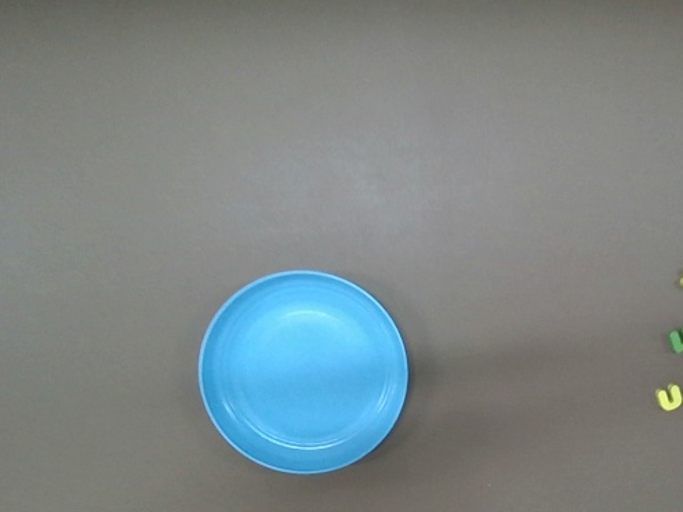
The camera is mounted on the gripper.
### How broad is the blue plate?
19.7 centimetres

